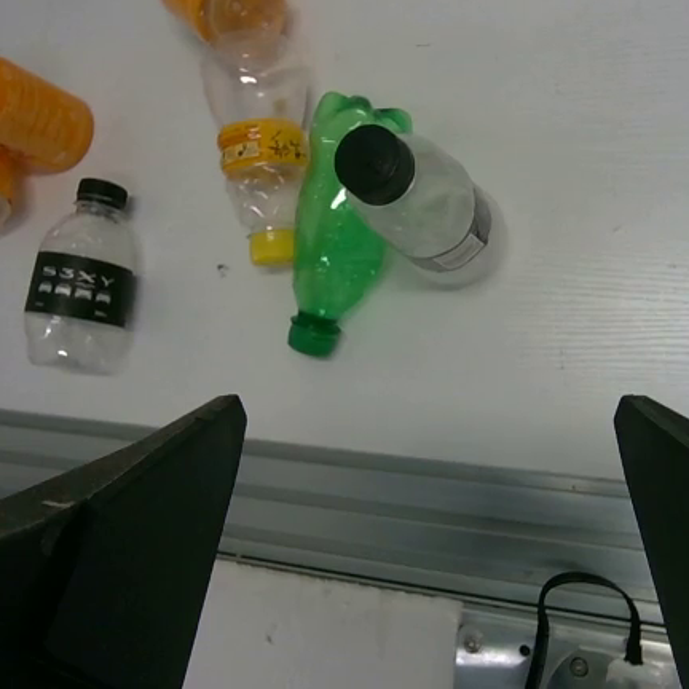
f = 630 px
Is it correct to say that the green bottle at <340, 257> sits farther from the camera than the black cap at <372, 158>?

yes

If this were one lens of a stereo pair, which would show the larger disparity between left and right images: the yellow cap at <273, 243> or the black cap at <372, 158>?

the black cap

